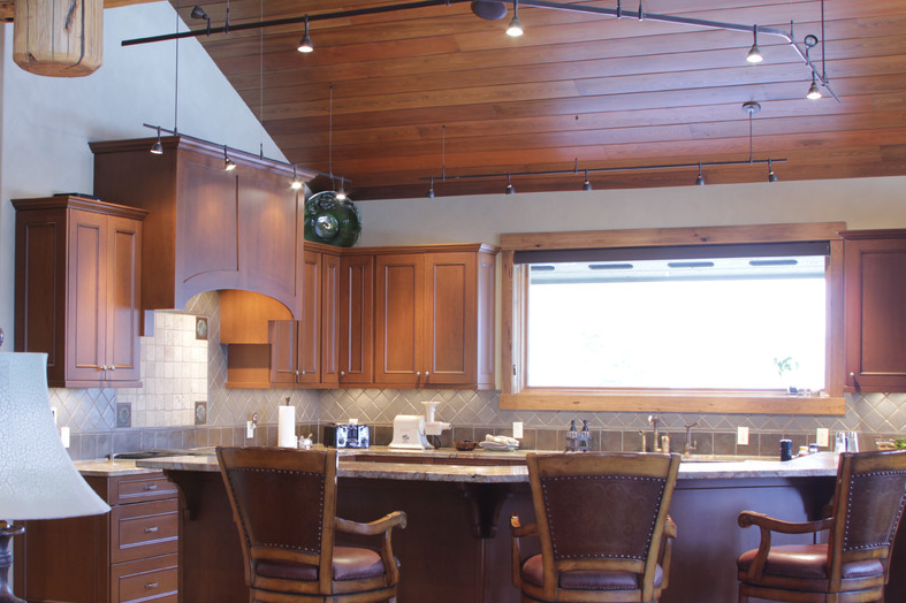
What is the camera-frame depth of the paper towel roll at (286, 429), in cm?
657.4
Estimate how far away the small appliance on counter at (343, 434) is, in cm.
808.6
